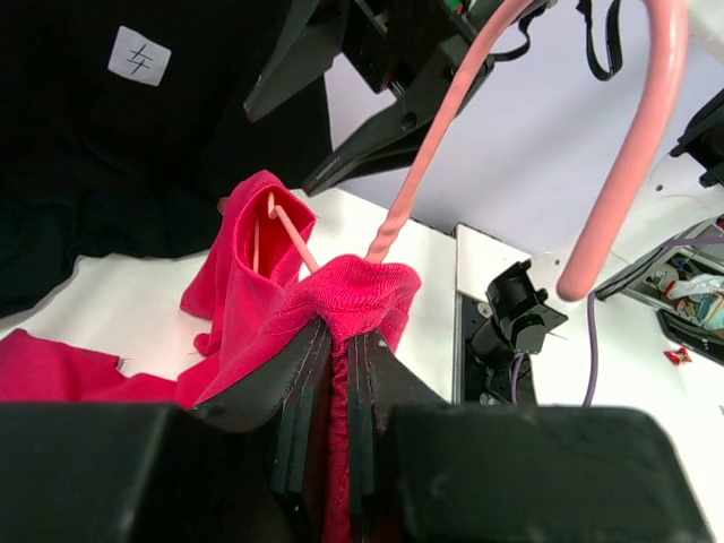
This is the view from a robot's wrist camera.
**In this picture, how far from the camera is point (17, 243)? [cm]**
44.3 centimetres, roughly.

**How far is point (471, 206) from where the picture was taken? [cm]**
Roughly 79.3 centimetres.

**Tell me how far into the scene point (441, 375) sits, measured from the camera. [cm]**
56.6 centimetres or so.

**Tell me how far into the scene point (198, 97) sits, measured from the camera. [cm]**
Its depth is about 48.2 centimetres.

